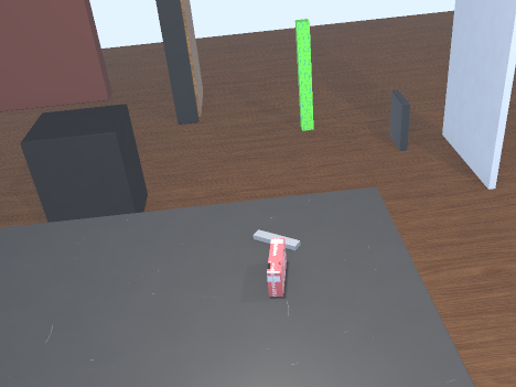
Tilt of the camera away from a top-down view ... 59 deg
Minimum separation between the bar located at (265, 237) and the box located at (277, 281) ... 35 millimetres
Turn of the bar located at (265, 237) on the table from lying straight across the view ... 31 deg
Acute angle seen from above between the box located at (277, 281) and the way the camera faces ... 9 deg
